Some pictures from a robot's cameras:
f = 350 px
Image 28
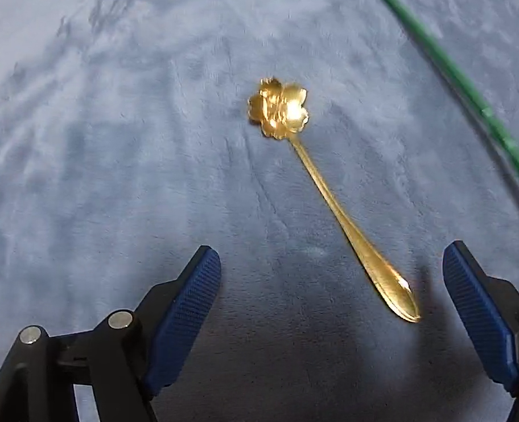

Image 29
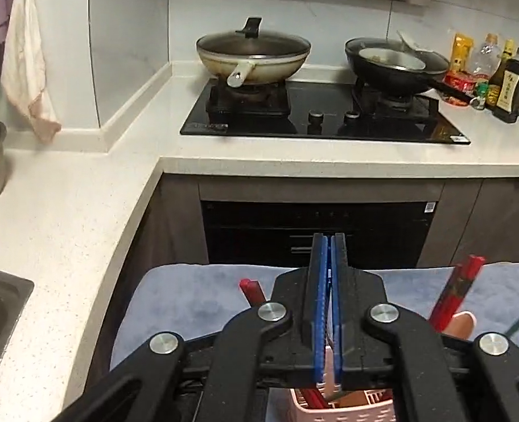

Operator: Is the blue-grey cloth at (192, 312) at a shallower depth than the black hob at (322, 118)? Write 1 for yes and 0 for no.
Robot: 1
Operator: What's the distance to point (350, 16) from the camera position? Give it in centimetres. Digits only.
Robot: 104.3
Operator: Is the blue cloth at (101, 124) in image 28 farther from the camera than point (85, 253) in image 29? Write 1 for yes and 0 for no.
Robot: 0
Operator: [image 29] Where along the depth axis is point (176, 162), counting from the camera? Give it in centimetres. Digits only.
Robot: 73.8
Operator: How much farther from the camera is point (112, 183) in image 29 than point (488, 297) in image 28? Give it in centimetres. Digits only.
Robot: 56.9
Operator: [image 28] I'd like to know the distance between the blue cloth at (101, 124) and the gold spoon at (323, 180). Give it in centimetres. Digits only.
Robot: 11.3
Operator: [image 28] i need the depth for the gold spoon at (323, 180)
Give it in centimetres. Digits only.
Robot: 14.7
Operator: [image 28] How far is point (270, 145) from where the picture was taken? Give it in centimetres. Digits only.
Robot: 15.4
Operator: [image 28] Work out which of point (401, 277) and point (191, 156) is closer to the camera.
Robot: point (401, 277)
